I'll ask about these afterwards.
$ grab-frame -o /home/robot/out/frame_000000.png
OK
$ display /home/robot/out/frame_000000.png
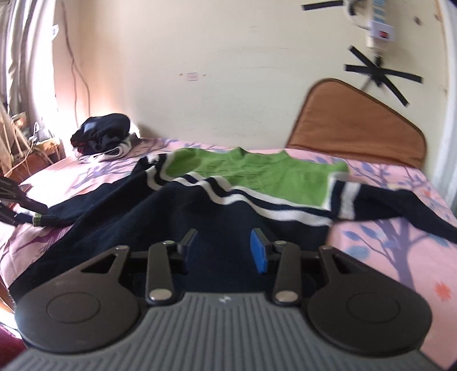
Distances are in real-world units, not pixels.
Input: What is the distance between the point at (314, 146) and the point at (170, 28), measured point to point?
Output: 528 millimeters
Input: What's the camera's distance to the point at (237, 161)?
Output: 460 millimeters
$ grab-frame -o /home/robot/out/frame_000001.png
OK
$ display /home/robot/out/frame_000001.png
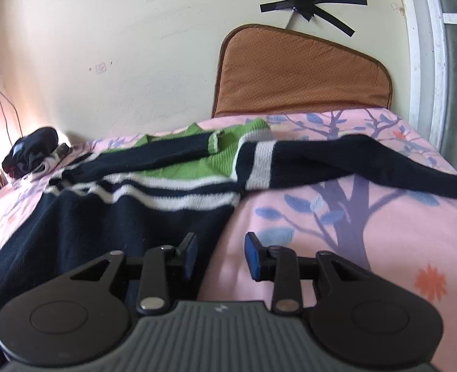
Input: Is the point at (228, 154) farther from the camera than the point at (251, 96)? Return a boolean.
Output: false
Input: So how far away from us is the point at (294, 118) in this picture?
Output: 427 millimeters
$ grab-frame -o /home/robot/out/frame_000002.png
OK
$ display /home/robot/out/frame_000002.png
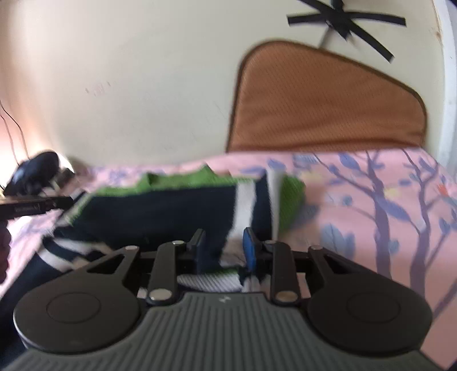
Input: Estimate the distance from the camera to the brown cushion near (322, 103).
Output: 311 millimeters
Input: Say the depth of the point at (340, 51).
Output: 268 millimeters
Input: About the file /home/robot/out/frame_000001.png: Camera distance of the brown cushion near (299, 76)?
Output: 411 millimeters
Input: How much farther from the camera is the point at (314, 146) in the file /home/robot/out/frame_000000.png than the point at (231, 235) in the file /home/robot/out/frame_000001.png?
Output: 295 millimeters
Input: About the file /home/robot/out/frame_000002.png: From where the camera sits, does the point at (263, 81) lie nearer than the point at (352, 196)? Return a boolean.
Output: false
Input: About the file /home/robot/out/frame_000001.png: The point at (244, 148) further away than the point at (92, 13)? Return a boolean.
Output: false
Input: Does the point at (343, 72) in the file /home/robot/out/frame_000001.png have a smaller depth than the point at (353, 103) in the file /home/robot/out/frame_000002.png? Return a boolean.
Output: false
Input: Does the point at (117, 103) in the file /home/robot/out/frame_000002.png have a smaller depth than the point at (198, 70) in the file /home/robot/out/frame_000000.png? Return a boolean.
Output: true
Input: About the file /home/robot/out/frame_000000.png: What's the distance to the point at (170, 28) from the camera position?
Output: 493 millimeters
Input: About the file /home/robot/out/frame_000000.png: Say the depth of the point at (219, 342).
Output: 40 millimeters
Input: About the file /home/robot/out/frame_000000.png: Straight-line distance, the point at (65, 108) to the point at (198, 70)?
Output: 598 millimeters
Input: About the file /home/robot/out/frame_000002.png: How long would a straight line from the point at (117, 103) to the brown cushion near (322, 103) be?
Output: 407 millimeters
